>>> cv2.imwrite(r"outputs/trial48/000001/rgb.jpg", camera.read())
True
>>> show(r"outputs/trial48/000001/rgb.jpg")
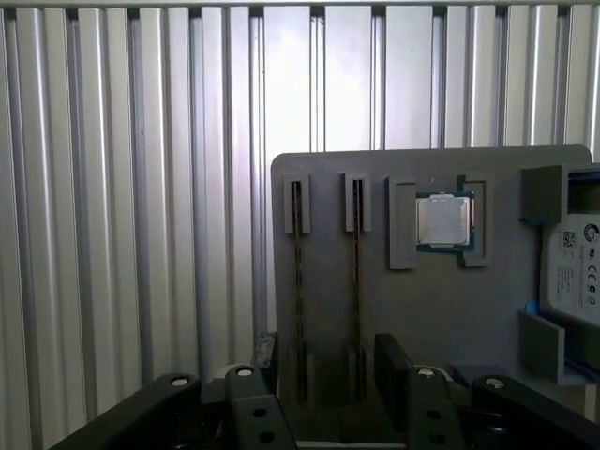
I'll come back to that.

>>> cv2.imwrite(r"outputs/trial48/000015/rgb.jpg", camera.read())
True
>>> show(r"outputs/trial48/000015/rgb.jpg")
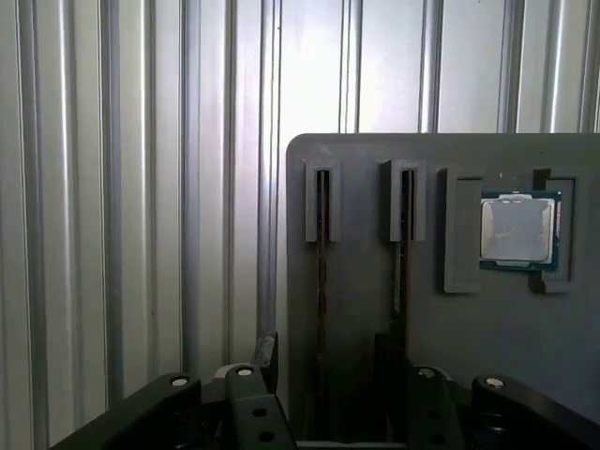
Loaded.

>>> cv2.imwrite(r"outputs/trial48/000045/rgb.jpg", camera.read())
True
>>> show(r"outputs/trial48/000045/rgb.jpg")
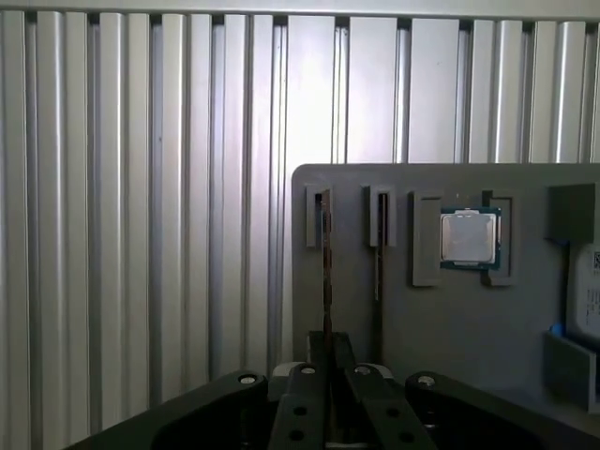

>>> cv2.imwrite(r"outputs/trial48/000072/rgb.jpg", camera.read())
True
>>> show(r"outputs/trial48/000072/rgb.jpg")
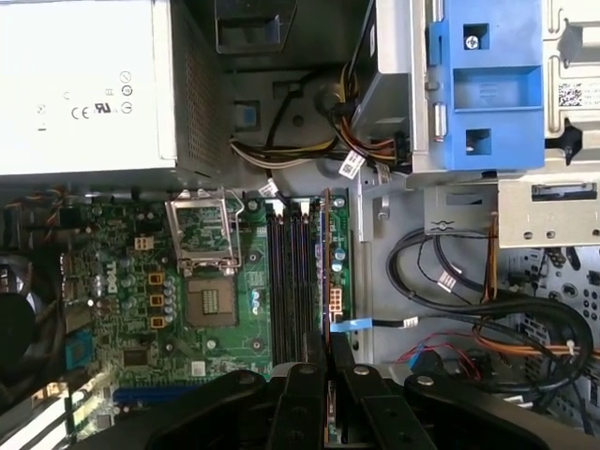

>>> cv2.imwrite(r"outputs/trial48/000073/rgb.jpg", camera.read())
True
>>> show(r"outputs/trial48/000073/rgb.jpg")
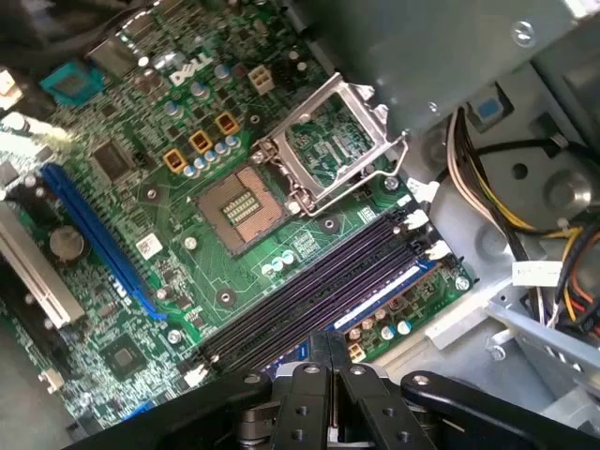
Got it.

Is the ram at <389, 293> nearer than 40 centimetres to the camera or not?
Yep.

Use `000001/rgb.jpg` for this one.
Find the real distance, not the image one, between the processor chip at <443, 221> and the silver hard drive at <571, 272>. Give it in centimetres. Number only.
7.4

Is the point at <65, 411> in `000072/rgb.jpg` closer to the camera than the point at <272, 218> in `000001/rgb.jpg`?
Nope.

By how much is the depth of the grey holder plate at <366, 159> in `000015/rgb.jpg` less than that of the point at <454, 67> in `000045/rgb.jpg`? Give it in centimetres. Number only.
5.8

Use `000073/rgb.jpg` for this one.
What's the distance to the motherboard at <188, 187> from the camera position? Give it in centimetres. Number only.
21.8

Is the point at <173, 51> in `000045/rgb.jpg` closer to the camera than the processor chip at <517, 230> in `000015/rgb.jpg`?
Nope.

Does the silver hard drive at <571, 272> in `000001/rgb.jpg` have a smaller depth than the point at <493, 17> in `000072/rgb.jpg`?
Nope.

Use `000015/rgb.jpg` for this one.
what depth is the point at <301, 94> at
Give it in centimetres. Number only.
18.0

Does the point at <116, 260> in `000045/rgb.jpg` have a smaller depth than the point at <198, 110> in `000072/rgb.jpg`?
Nope.

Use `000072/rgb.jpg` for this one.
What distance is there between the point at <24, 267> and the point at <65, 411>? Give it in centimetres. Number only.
15.9

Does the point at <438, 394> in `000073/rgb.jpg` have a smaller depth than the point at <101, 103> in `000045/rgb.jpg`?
Yep.

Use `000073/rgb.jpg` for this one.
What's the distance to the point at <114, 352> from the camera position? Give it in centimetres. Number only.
22.2

